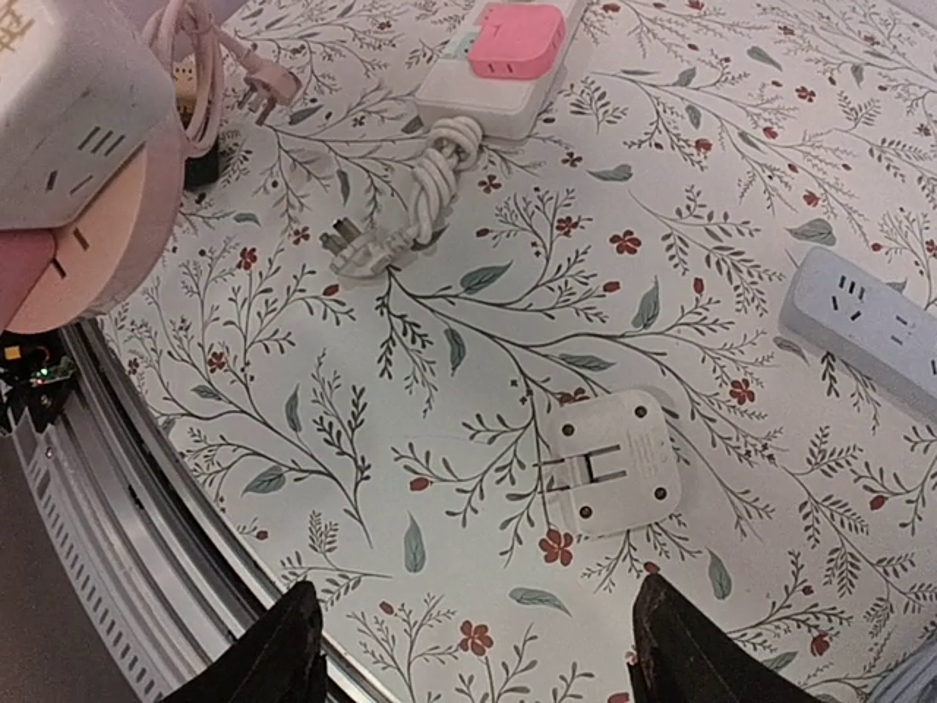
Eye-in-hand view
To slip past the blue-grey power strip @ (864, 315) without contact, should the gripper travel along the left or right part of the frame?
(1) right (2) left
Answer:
2
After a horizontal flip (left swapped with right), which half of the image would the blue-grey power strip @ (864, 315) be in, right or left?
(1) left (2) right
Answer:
1
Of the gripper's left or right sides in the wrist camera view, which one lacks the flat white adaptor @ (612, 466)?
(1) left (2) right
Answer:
1
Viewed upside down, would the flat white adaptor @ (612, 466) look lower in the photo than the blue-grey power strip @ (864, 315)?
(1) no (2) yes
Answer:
1
